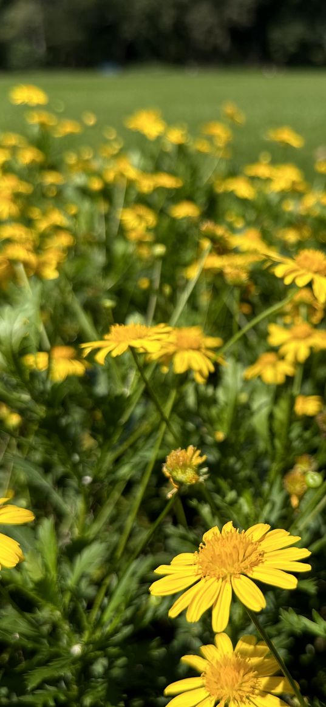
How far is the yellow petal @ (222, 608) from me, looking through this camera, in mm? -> 286mm.
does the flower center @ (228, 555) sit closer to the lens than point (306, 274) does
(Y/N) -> Y.
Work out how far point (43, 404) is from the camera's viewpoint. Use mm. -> 441mm.
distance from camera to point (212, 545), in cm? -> 30.6cm.
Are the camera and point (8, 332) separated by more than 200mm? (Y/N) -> Y.
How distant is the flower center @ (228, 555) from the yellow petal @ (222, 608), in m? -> 0.017m.
